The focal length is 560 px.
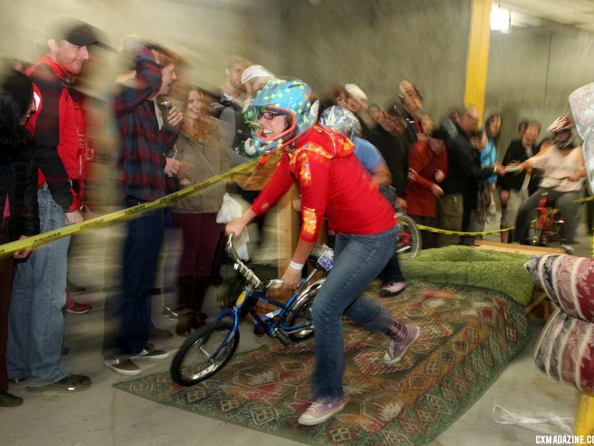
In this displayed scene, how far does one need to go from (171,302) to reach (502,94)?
6343 mm

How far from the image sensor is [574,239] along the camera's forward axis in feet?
17.8

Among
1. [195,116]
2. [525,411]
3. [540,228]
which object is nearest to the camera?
[525,411]

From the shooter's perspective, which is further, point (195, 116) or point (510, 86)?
point (510, 86)

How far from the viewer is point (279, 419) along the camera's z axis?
2.51m

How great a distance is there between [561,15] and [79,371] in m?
8.85

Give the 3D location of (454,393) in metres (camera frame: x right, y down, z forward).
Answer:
(0.77, 0.83, 2.73)

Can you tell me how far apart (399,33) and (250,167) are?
15.6ft

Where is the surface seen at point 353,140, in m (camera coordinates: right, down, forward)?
(0.32, -0.46, 3.17)

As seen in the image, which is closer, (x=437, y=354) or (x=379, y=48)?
(x=437, y=354)

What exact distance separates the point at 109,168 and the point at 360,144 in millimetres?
1436

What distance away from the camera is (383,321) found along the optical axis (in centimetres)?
274

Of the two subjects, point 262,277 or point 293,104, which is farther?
point 262,277

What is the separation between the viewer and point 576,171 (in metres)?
5.19

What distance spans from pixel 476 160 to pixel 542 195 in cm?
78

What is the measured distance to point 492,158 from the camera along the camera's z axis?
553cm

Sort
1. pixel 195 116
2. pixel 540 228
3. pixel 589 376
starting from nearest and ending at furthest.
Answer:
pixel 589 376
pixel 195 116
pixel 540 228

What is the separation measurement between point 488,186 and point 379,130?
1.53 m

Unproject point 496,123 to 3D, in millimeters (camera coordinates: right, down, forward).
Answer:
(2105, -1046, 5918)

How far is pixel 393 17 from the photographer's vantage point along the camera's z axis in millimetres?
7640

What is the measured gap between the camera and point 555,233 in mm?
5534

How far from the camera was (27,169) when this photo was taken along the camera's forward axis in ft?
8.41

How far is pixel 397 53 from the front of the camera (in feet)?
24.7
